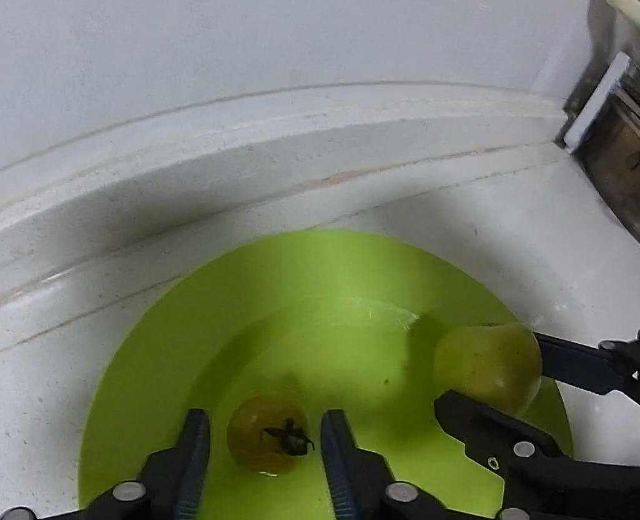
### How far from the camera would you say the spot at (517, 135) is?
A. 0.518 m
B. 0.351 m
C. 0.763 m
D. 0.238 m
B

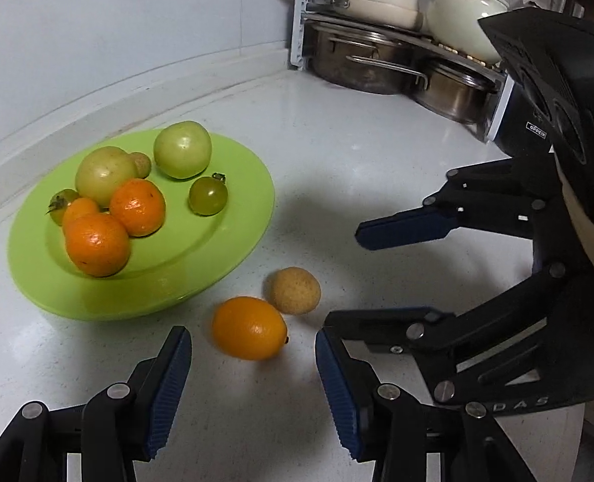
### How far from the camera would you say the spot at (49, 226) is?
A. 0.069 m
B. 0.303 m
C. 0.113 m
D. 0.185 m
D

